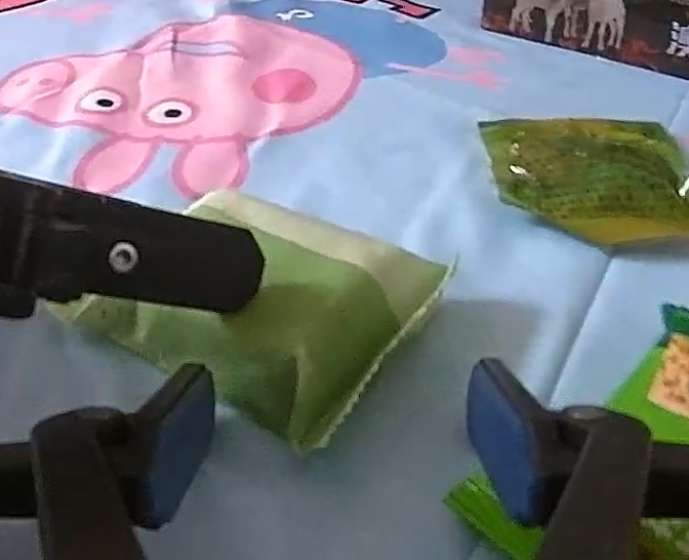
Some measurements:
(1) Tell me how much more distant the surface at (x=190, y=520) is than the surface at (x=175, y=448).
Solution: 38 mm.
(2) Need to know if the surface at (x=544, y=51) is further from the camera than the surface at (x=460, y=6). Return a boolean.
Solution: False
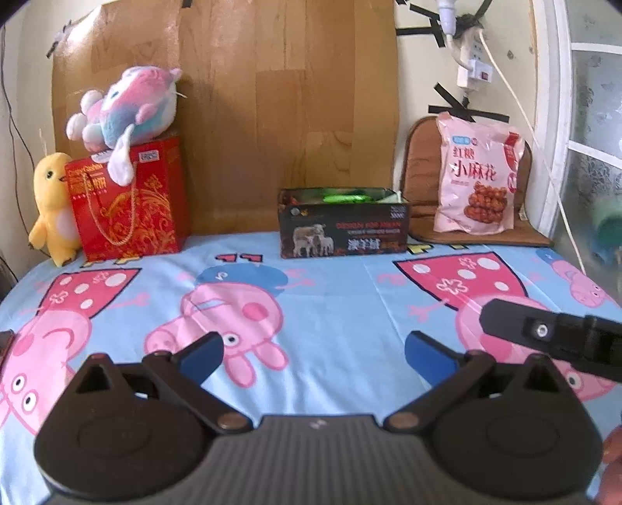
(3) Need to know if the surface at (x=162, y=382) is further from the camera than the surface at (x=415, y=225). Return a boolean.
Solution: False
